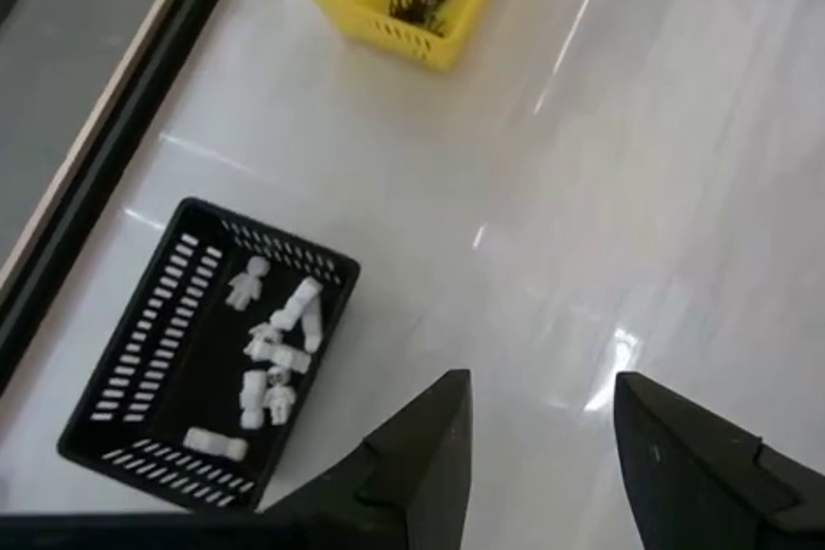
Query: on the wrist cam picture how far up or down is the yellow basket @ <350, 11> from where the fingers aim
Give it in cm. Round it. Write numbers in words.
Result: ten centimetres up
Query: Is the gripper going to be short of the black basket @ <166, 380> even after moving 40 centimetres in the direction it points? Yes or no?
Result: no
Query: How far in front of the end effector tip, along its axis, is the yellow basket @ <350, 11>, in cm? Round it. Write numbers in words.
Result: thirty-one centimetres
